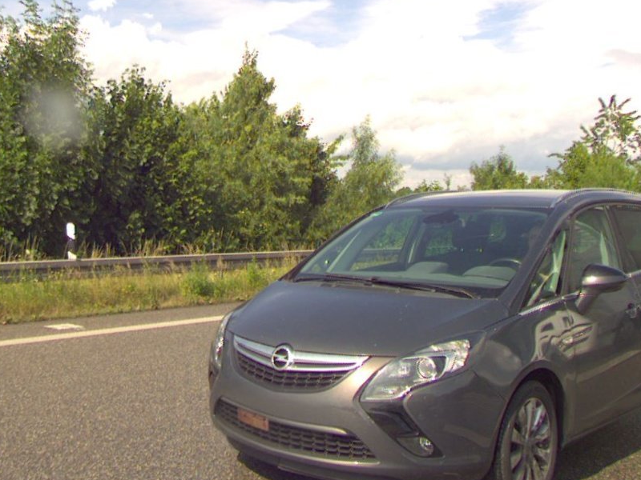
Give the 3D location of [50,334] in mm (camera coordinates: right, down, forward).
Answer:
(-3229, 1118, 9217)

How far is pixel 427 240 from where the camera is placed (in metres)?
6.59

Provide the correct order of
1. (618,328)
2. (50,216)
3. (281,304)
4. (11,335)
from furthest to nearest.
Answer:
(50,216), (11,335), (618,328), (281,304)

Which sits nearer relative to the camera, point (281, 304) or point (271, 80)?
point (281, 304)

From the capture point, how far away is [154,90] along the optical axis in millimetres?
18265

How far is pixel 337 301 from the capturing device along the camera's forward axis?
448 cm

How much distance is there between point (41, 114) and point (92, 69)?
5.16 ft

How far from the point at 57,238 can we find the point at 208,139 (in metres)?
9.27

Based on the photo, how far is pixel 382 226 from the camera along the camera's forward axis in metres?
6.03

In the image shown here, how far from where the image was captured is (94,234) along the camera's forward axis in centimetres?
1590

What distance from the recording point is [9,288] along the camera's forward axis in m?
11.0

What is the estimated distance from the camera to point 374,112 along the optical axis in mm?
27153

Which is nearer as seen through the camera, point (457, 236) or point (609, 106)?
point (457, 236)

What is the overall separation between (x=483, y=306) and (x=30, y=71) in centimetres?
1275

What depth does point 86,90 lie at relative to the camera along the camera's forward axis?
58.3 feet

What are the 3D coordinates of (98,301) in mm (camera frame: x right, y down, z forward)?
(-3378, 918, 11850)

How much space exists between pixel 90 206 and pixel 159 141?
2291mm

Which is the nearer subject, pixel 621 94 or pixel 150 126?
pixel 150 126

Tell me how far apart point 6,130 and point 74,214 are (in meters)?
2.00

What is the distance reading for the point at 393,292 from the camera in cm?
447

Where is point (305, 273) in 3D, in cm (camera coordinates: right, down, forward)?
(-11, 20, 518)

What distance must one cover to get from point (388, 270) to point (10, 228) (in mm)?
10918

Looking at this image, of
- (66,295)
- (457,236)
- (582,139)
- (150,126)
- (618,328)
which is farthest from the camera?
(582,139)
